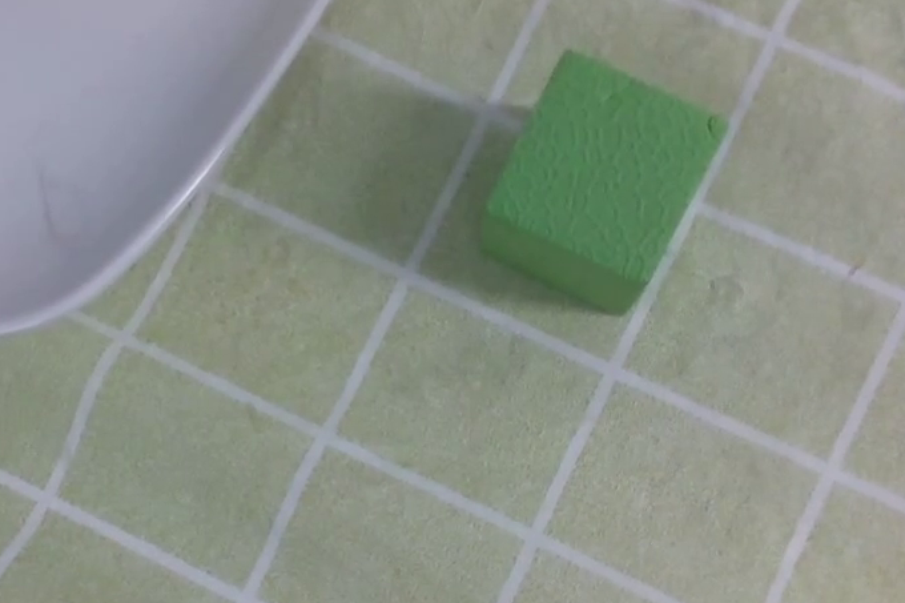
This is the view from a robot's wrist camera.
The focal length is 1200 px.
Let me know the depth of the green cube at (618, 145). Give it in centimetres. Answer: 22.9 cm, roughly.
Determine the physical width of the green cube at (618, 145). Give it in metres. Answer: It measures about 0.034 m.
